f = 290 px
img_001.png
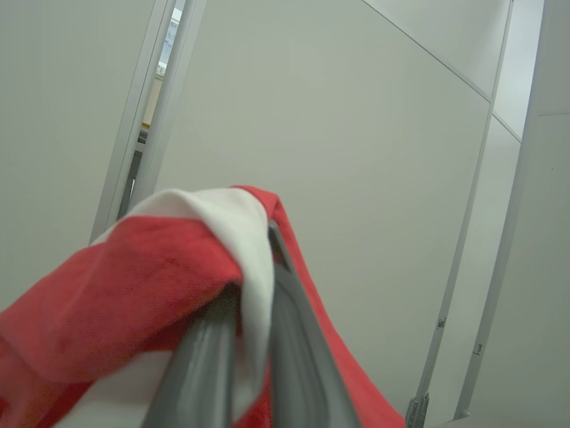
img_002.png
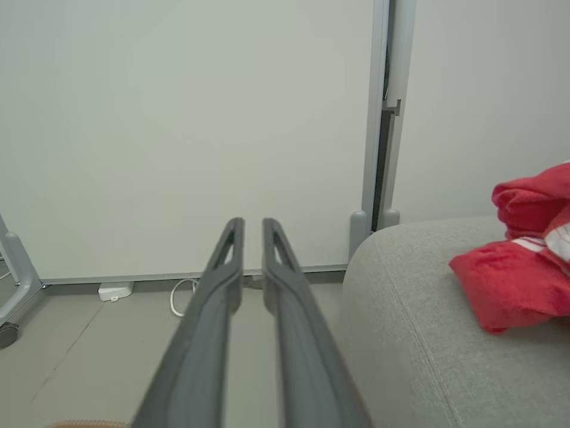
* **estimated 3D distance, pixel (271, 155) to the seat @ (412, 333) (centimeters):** 47.7
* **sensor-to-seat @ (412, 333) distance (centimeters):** 30.1
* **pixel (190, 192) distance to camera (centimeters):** 70.0
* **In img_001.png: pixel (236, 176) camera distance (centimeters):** 55.3
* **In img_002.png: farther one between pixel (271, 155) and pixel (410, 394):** pixel (271, 155)
